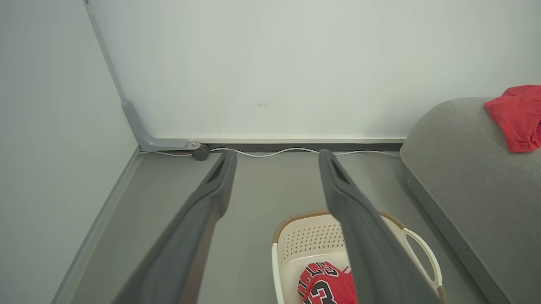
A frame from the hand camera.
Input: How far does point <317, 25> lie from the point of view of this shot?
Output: The camera is 0.499 m from point <317, 25>.
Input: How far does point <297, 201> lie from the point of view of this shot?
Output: The camera is 0.578 m from point <297, 201>.
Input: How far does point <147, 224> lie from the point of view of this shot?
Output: The camera is 0.494 m from point <147, 224>.
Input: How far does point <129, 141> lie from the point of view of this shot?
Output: The camera is 0.560 m from point <129, 141>.
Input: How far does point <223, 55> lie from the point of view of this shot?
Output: The camera is 0.523 m from point <223, 55>.
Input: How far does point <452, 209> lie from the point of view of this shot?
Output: The camera is 0.445 m from point <452, 209>.
